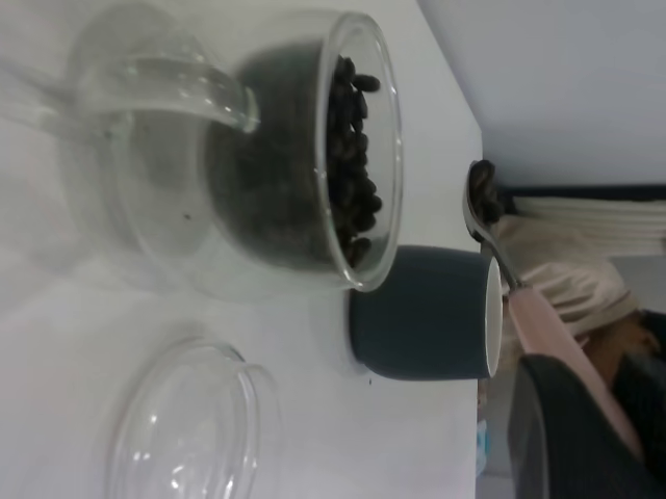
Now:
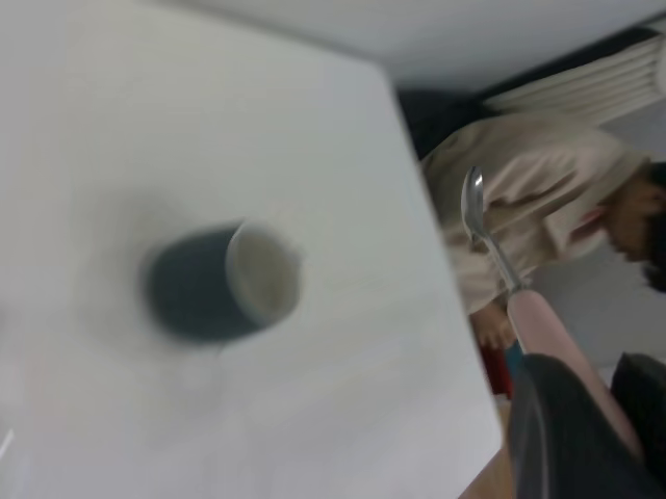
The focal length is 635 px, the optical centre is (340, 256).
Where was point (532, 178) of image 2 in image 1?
[551, 287]
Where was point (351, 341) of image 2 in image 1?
[431, 400]
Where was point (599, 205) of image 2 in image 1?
[587, 334]
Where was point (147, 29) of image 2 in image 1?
[392, 14]
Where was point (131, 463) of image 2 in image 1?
[312, 484]
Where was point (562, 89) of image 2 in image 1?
[586, 215]
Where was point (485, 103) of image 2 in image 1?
[514, 200]
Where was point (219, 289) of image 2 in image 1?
[464, 320]
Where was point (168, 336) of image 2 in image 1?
[353, 346]
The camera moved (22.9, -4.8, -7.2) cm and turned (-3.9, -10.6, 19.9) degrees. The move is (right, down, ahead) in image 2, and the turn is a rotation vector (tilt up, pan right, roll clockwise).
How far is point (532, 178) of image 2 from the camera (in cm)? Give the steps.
In image 1: (551, 287)
Lens distortion: small
Corrected for the turn = (551, 287) rotated by (3.9, 10.6, -19.9) degrees = (680, 144)
Parallax in x = 680 − 532 = 148 px
Pixels from centre = 680 − 340 = 340 px
Depth = (focal length × move right − pixels from centre × move ahead) / parallax = (635 × 22.9 − 340 × (-7.2)) / 148 = (14541.5 − (-2448)) / 148 = 16989.5 / 148 = 114.8 cm
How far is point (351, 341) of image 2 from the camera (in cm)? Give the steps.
In image 1: (431, 400)
Lens distortion: small
Corrected for the turn = (431, 400) rotated by (3.9, 10.6, -19.9) degrees = (590, 300)
Parallax in x = 590 − 351 = 239 px
Pixels from centre = 590 − 340 = 250 px
Depth = (focal length × move right − pixels from centre × move ahead) / parallax = (635 × 22.9 − 250 × (-7.2)) / 239 = (14541.5 − (-1800)) / 239 = 16341.5 / 239 = 68.4 cm
